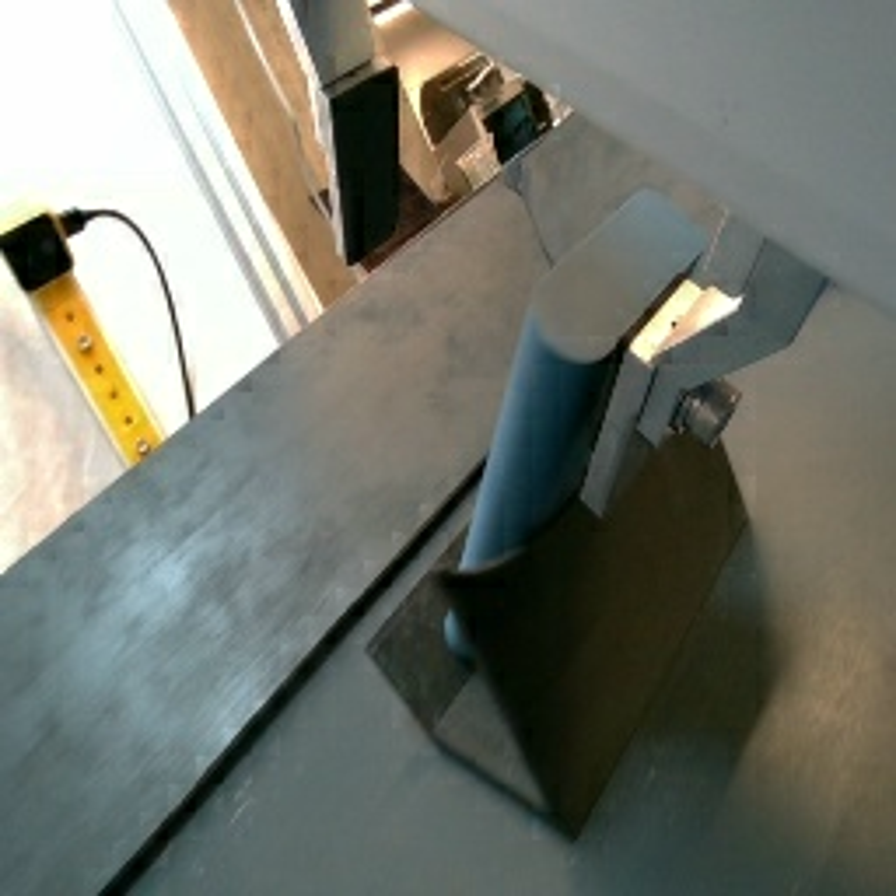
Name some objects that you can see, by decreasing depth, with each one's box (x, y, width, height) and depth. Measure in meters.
1. yellow power strip: [32, 273, 129, 193], 0.461 m
2. blue plastic part: [458, 189, 249, 381], 0.110 m

